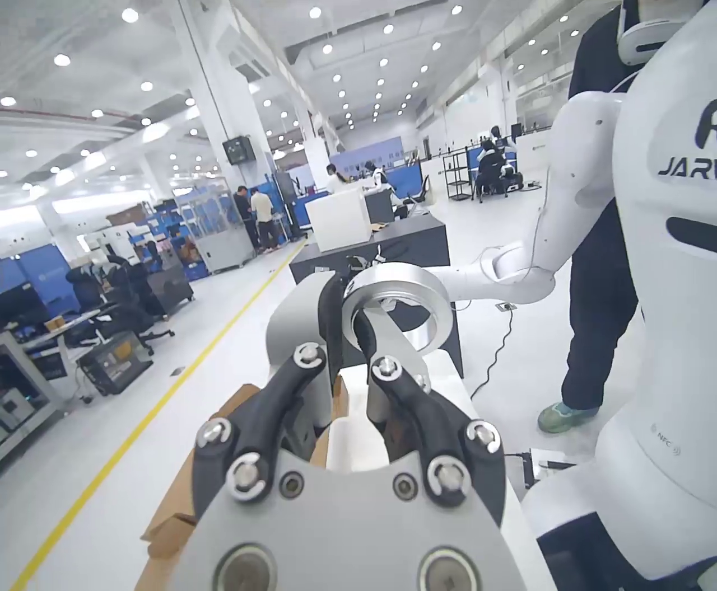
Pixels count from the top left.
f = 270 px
### How far is the surface at <213, 293> from the surface at <440, 243>? Measure in m.
about 4.56 m

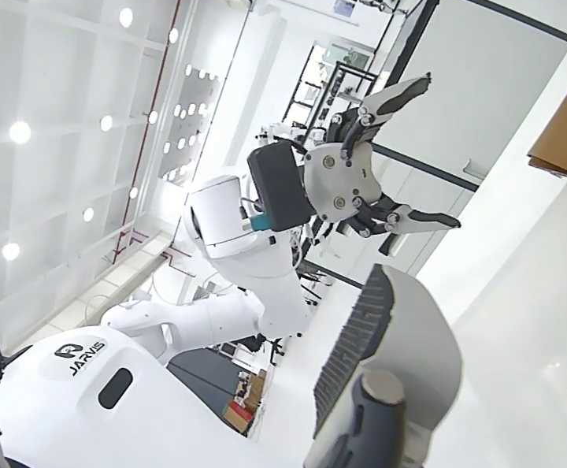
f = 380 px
### How far is the surface at <454, 162> from the surface at <334, 296>? Measure in m.
about 3.11 m

